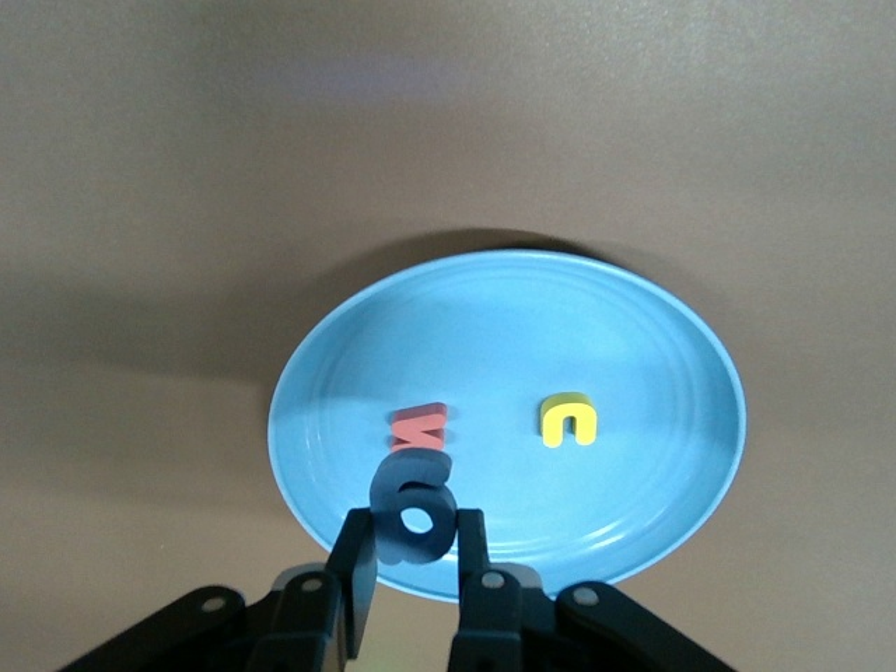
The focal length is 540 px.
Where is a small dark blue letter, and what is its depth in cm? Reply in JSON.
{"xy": [416, 507], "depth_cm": 14.6}
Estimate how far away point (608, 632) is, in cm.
9.8
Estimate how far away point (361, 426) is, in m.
0.241
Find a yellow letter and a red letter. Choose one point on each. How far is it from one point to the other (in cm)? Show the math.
Yellow letter: at (567, 403), depth: about 22.8 cm
Red letter: at (422, 426), depth: about 23.6 cm
Difference across the image: about 6.3 cm
Depth difference = 23.6 - 22.8 = 0.8 cm
Distance = sqrt(difference across the image^2 + depth difference^2) = sqrt(6.3^2 + 0.8^2) = 6.4 cm
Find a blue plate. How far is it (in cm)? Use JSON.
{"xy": [660, 420], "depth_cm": 23.4}
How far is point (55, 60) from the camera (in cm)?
17.4
